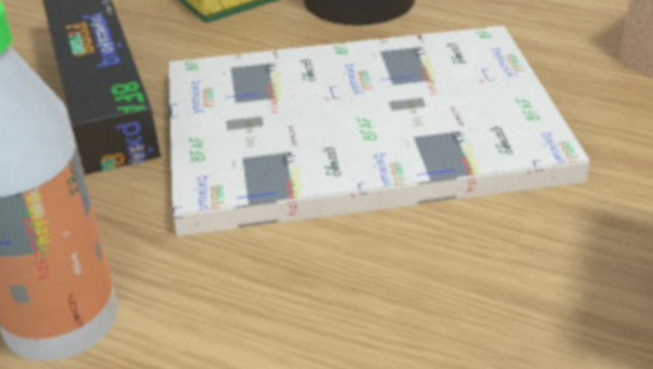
What's the range from the camera to pixel (74, 11)? I need it in centimeters. Digits only.
61.3
The bottle located at (15, 184) vs the book located at (361, 130): is the first one farther from the camera?
No.
Checking: how far is pixel (307, 222) from my camera right now? I need it in centimeters. Digits only.
49.0
Can you measure the book located at (361, 130) to the bottle located at (15, 184)? I need it in centimeters. Digits only.
22.6
